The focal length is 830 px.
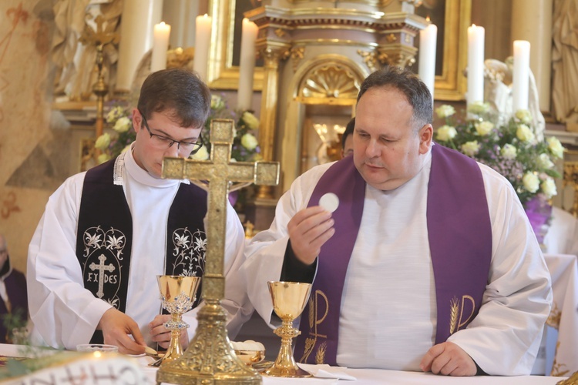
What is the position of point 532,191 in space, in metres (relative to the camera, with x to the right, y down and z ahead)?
(1.60, -0.01, 5.41)

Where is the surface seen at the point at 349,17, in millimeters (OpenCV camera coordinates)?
(466, -1352, 6363)

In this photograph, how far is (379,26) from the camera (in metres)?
6.43

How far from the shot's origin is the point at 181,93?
3086mm

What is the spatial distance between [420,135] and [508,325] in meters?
0.80

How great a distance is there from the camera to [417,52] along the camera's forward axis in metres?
7.43

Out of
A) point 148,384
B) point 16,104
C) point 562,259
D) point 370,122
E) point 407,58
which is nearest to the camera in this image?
point 148,384

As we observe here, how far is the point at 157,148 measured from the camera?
123 inches

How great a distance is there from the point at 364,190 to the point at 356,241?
0.27m

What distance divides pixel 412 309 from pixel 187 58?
14.2ft

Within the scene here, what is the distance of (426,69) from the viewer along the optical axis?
5.97 metres

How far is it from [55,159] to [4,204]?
2.08 ft

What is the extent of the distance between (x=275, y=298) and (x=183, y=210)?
1.24 metres

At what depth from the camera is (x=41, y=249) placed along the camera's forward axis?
3.05m

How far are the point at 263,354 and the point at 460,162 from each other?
132 centimetres

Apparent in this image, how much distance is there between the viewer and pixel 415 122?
10.3 ft

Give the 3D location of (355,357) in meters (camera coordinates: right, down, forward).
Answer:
(0.24, 0.59, 2.96)

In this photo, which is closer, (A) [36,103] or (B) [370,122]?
(B) [370,122]

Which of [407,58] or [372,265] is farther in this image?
[407,58]

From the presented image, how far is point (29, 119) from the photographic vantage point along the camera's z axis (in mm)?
7840

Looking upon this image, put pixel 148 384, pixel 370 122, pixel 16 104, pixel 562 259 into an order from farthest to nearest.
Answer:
1. pixel 16 104
2. pixel 562 259
3. pixel 370 122
4. pixel 148 384

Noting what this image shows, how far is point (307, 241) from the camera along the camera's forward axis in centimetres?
259
